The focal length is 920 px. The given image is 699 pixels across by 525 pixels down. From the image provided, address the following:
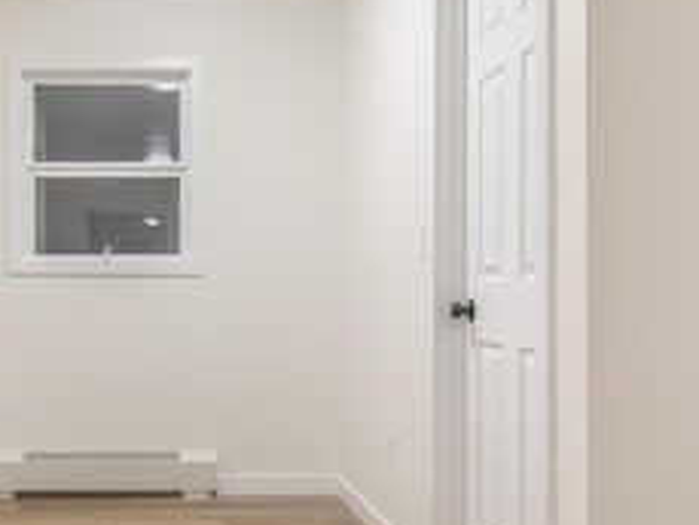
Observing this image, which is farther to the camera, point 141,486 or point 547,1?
point 141,486

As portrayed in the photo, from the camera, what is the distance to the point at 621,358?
2.10 metres

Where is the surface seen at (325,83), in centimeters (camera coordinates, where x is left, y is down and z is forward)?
(16, -91, 489)

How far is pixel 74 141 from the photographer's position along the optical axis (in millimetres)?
4743

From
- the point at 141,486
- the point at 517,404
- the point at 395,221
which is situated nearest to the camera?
the point at 517,404

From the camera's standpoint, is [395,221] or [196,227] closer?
[395,221]

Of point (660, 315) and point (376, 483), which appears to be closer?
point (660, 315)

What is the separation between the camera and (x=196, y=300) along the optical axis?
15.4 feet

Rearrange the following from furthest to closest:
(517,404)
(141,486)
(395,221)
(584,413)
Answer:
(141,486), (395,221), (517,404), (584,413)

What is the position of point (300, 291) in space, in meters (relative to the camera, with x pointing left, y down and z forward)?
(0.28, 0.15, 4.81)

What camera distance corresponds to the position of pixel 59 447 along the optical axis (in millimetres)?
4502

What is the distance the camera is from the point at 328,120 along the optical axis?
16.0 feet

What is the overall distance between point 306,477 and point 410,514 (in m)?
1.38

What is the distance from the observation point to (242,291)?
15.6ft

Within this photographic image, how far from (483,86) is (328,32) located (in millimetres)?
1983

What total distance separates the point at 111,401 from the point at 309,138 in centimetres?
169

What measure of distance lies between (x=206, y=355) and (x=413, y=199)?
168cm

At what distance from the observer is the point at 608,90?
212cm

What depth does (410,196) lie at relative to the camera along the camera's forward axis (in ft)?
11.7

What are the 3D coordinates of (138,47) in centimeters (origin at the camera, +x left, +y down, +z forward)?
(109, -110, 469)

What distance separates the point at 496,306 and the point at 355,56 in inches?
79.2

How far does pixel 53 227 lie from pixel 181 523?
171 centimetres

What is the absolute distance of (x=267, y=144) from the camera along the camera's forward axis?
483 centimetres
